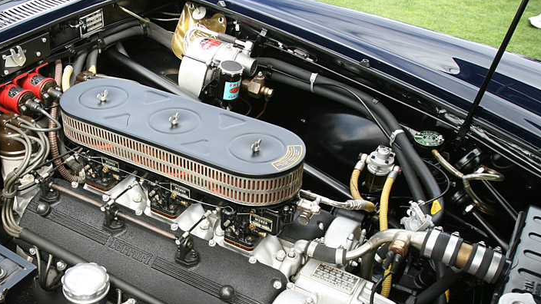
How far does the camera sit from the black valve cover at pixel (164, 270)? No need to be exact. Tell me briefly. Maybe 1.2 metres.
Quick one: the oval air cleaner cover at pixel (184, 140) or the spot at (297, 108), which is farther out from the camera? Tell me briefly. The spot at (297, 108), it's more distant.
depth of the spot at (46, 252)
No need to be exact. Tell me briefly. 1.3 metres, roughly.
How far into the scene is the spot at (4, 35), counting from the camera? No need to be exact. Tell me briefly. Depth: 1.3 metres.
What's the depth to the spot at (383, 100)? No need to be exact. Tell me briefly. About 1.4 metres from the camera.
How far apart are the spot at (297, 108) and the black valve cover at pixel (164, 270) in real space, point to point? No need to be exact. Tell me briefly. That's roughly 0.6 metres.
